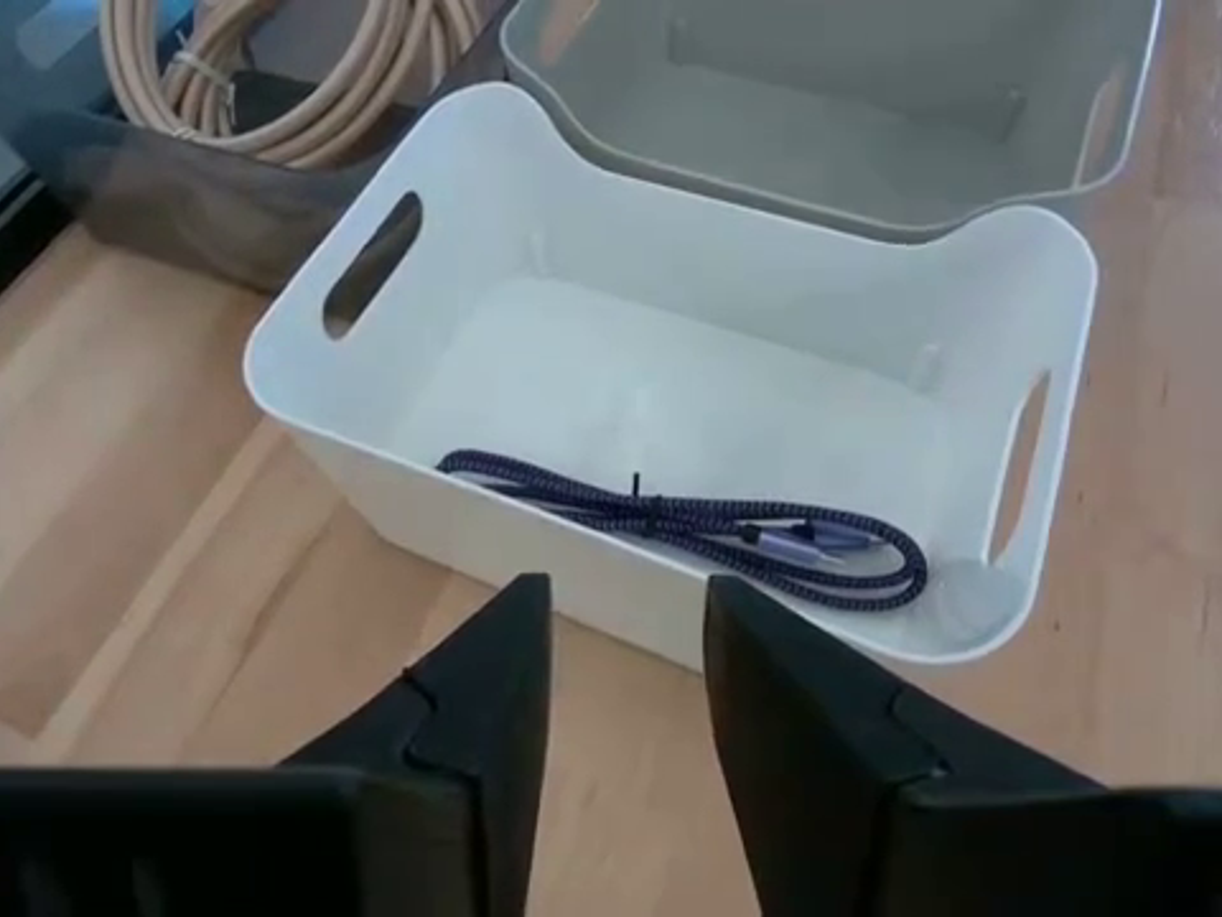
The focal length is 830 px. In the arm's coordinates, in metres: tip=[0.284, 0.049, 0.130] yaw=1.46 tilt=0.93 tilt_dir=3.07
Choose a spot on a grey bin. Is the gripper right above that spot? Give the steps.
Grey bin: pixel (871, 115)
Where the gripper would land: (611, 815)
Offset right in the image ≈ 0.127 m
Offset up in the image ≈ 0.285 m
Image right, in the arm's axes = (cos(yaw), sin(yaw)) = (cos(1.46), sin(1.46)) = (0.111, 0.994)
Image up, in the arm's axes = (-sin(yaw), cos(yaw)) = (-0.994, 0.111)
Move = offset right × image right + offset up × image up = 0.127 × (0.111, 0.994) + 0.285 × (-0.994, 0.111) = (-0.269, 0.158) m
Goal = tip + move = (0.284, 0.049) + (-0.269, 0.158) = (0.015, 0.207) m
Distance to move = √((-0.269)² + 0.158²) = 0.312 m
Lined up (within 0.02 m)? 0.312 ≥ 0.02, so no
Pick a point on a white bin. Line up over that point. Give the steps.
White bin: pixel (617, 329)
Where the gripper would land: (611, 815)
Offset right in the image ≈ 0.009 m
Offset up in the image ≈ 0.168 m
Image right, in the arm's axes = (cos(yaw), sin(yaw)) = (cos(1.46), sin(1.46)) = (0.111, 0.994)
Image up, in the arm's axes = (-sin(yaw), cos(yaw)) = (-0.994, 0.111)
Move = offset right × image right + offset up × image up = 0.009 × (0.111, 0.994) + 0.168 × (-0.994, 0.111) = (-0.166, 0.028) m
Goal = tip + move = (0.284, 0.049) + (-0.166, 0.028) = (0.118, 0.077) m
Distance to move = √((-0.166)² + 0.028²) = 0.168 m
Lined up before the move (within 0.02 m)? 0.168 ≥ 0.02, so no
